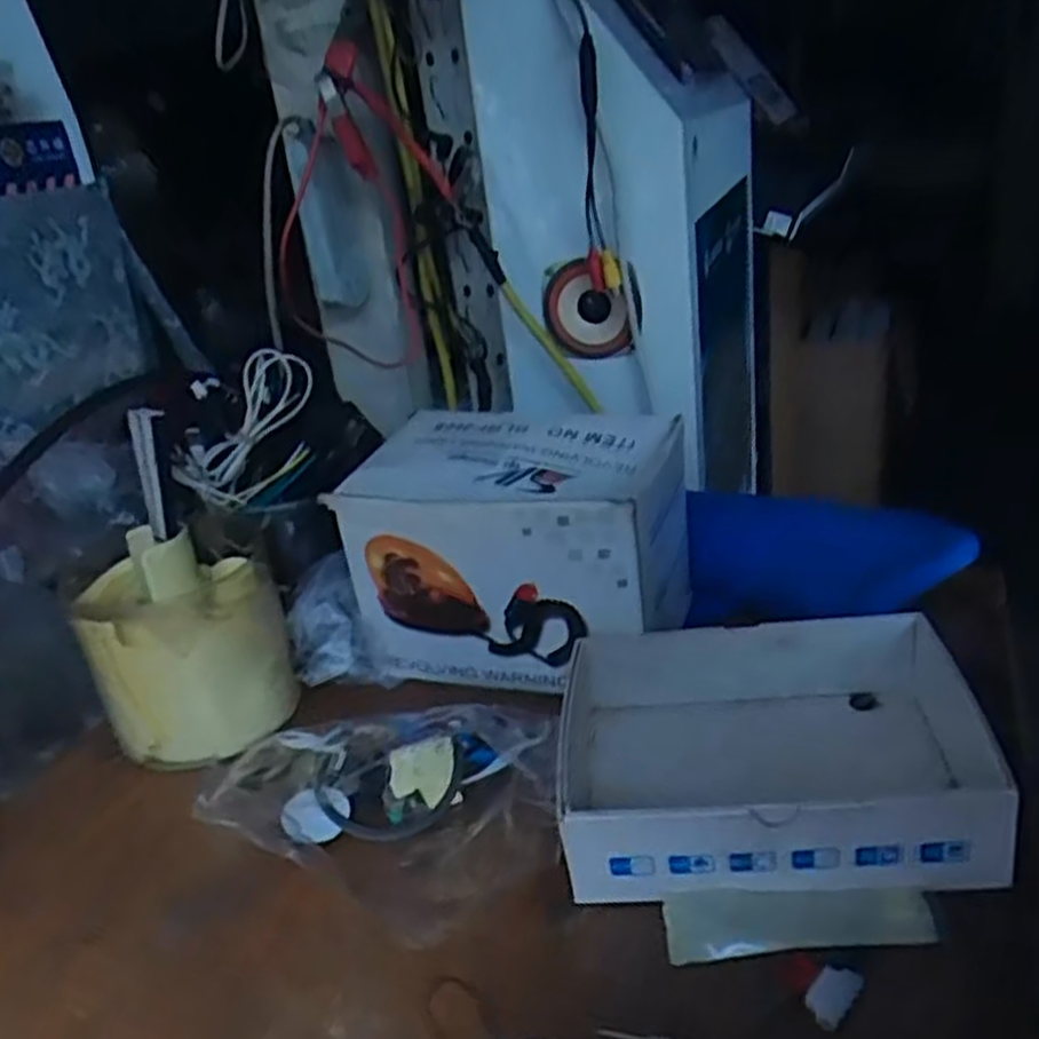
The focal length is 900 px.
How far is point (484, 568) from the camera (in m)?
0.547
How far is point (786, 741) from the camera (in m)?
0.450
